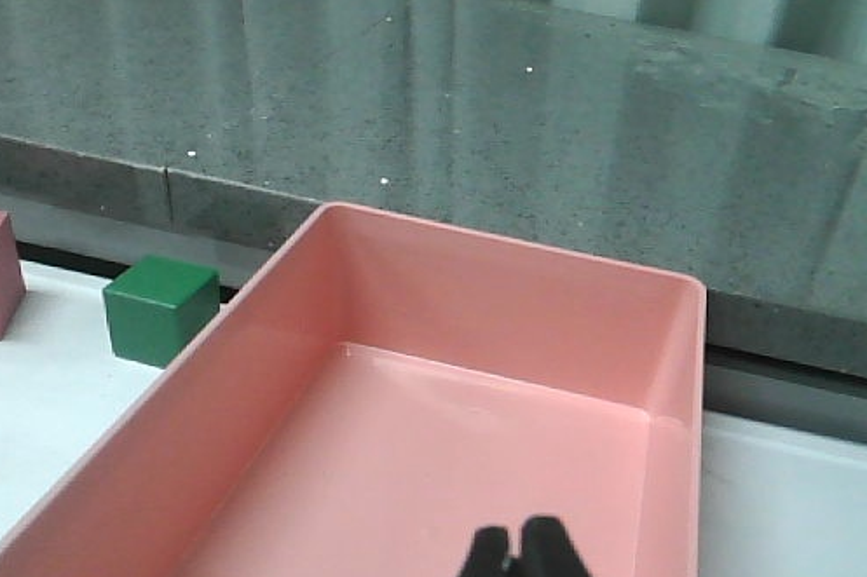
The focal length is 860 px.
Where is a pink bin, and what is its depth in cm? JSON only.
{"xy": [416, 382], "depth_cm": 55.8}
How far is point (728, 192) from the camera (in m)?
0.658
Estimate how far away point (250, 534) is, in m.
0.436
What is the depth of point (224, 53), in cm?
75.2
